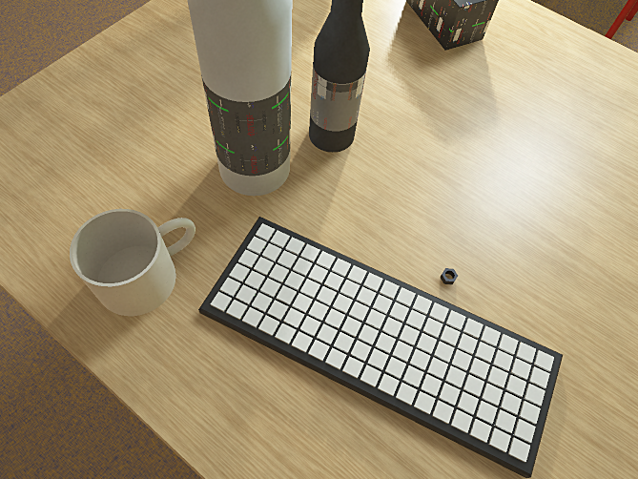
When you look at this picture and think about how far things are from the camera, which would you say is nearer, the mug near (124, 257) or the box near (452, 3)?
mug
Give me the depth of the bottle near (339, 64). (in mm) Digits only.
530
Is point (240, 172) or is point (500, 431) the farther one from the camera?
point (240, 172)
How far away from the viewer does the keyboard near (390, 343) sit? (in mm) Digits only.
513
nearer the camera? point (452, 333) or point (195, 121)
point (452, 333)
